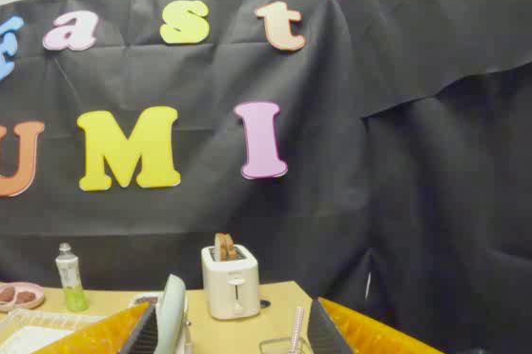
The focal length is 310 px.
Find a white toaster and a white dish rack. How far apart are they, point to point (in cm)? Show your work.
White toaster: pixel (230, 279), depth ~ 67.3 cm
White dish rack: pixel (35, 331), depth ~ 50.2 cm
Offset across the image ~ 45.5 cm
Depth offset = 67.3 - 50.2 = 17.1 cm
Straight-line distance = sqrt(offset across the image**2 + depth offset**2) = sqrt(45.5**2 + 17.1**2) = 48.6 cm
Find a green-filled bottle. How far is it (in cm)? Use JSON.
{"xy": [71, 277], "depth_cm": 67.8}
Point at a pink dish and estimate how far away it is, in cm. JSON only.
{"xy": [12, 296], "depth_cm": 67.6}
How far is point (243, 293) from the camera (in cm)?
68.0
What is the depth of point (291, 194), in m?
1.060
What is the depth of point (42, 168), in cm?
88.9
